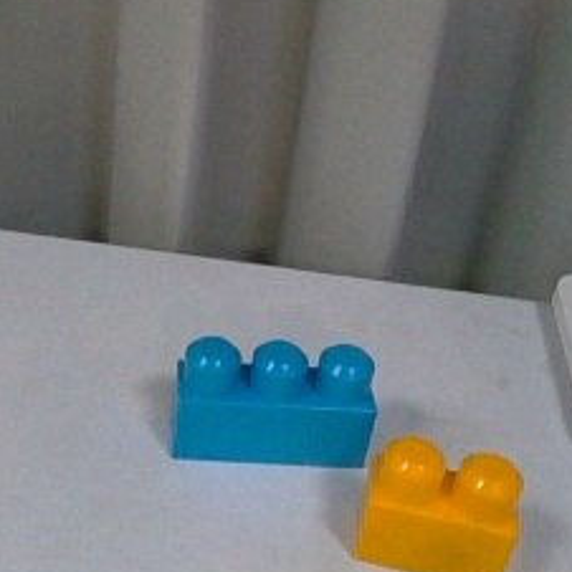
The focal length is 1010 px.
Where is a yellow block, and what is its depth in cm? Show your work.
Pixel: (446, 525)
Edge pixels: (365, 493), (520, 528)
Size in pixels = √((520 - 365)² + (528 - 493)²) = 159 px
Physical size ≈ 6.6 cm
Distance from the camera = focal length × physical size / size in pixels = 1010 × 6.6 / 159 = 41.9 cm
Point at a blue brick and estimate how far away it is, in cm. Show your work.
Pixel: (272, 411)
Edge pixels: (178, 396), (375, 408)
Size in pixels = √((375 - 178)² + (408 - 396)²) = 197 px
Physical size ≈ 9.5 cm
Distance from the camera = focal length × physical size / size in pixels = 1010 × 9.5 / 197 = 48.7 cm
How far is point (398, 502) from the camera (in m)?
0.44
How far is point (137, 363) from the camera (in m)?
0.57
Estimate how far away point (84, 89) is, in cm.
72.9
